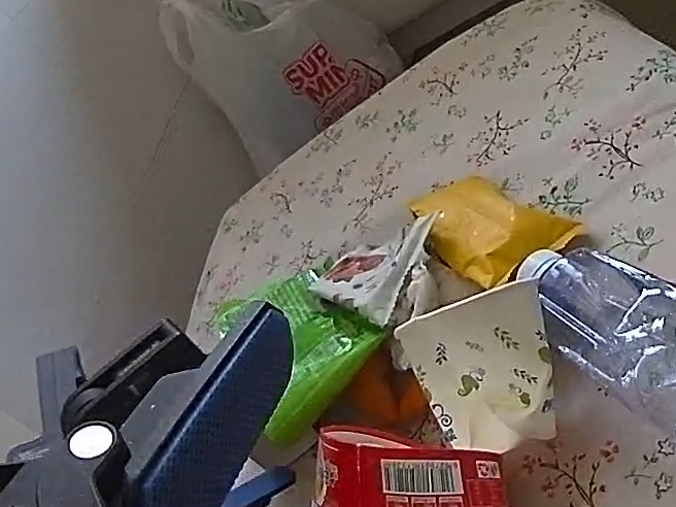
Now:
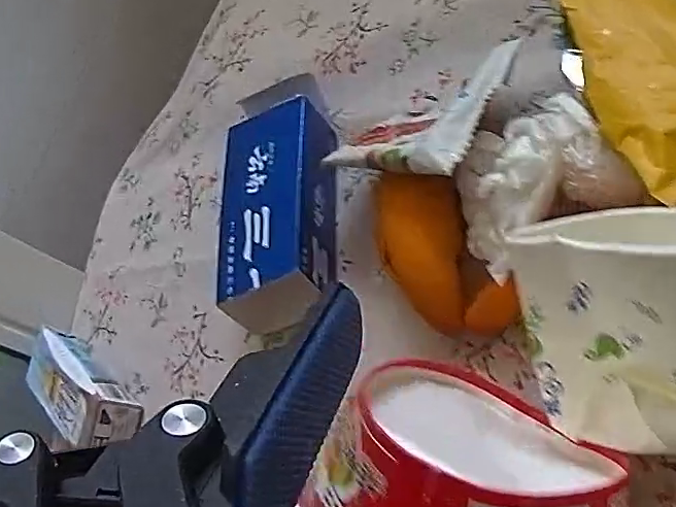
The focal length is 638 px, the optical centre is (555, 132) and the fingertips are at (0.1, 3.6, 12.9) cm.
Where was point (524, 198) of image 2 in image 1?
[412, 319]
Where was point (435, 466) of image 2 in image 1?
[357, 444]
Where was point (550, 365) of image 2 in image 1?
[440, 405]
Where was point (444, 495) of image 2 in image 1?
[365, 460]
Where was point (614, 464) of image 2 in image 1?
[490, 455]
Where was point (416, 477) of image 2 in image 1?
[350, 456]
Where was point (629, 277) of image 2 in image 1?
[457, 326]
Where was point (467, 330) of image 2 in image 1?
[404, 420]
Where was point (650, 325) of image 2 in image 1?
[480, 355]
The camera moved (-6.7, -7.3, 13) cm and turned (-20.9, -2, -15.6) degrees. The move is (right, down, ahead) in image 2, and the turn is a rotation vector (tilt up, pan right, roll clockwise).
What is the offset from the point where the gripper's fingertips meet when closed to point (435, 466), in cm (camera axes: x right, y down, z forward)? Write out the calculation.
Same point in image 1: (357, 444)
Lens distortion: large, but it mostly cancels out here
With the camera's turn undone = (357, 444) rotated by (20.9, 2, 15.6) degrees = (357, 137)
Parallax in y = 137 - 466 = -329 px
Pixels from centre = 137 - 132 = 5 px
Depth = (focal length · move down - pixels from centre · move ahead) / parallax = (638 · (-7.3) - 5 · 13) / (-329) = (-4657.4 - 65) / (-329) = -4722.4 / (-329) = 14.4 cm
Right of the camera ≈ -3.0 cm
Down from the camera ≈ 8.5 cm
Offset = (right, down, depth) - fingertips = (-3.0, 8.5, 14.4) - (0.1, 3.6, 12.9) = (-3.1, 4.9, 1.5) cm
Between the fingers? no
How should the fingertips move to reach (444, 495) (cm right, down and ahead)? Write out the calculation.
Same point in image 1: (365, 460)
Lens distortion: large, but it mostly cancels out here
With the camera's turn undone = (365, 460) rotated by (20.9, 2, 15.6) degrees = (362, 152)
Parallax in y = 152 - 495 = -343 px
Pixels from centre = 152 - 132 = 20 px
Depth = (focal length · move down - pixels from centre · move ahead) / parallax = (638 · (-7.3) - 20 · 13) / (-343) = (-4657.4 - 260) / (-343) = -4917.4 / (-343) = 14.3 cm
Right of the camera ≈ -2.8 cm
Down from the camera ≈ 9.3 cm
Offset = (right, down, depth) - fingertips = (-2.8, 9.3, 14.3) - (0.1, 3.6, 12.9) = (-2.9, 5.7, 1.4) cm
Between the fingers? no
